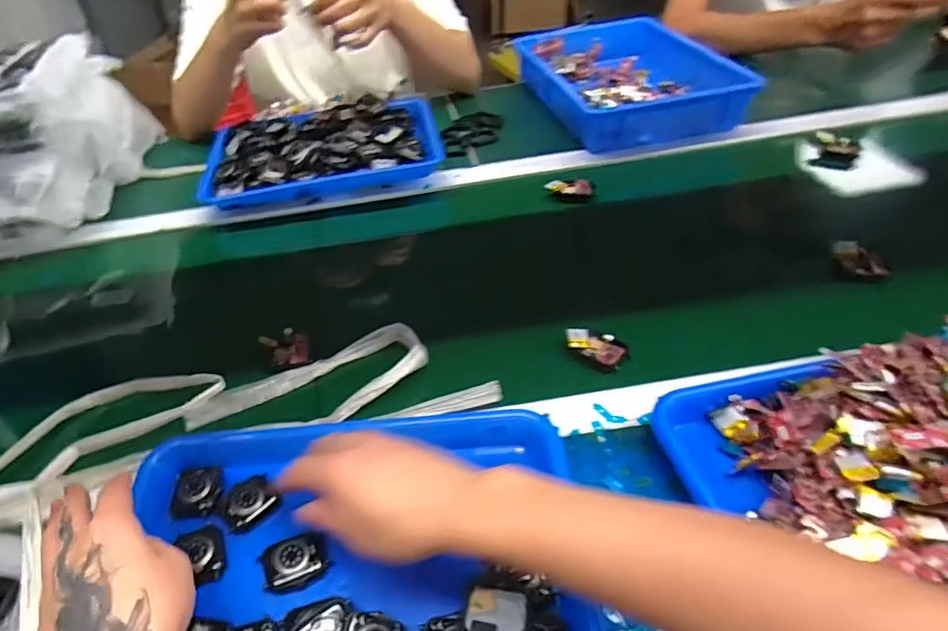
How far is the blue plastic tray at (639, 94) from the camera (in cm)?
86.4
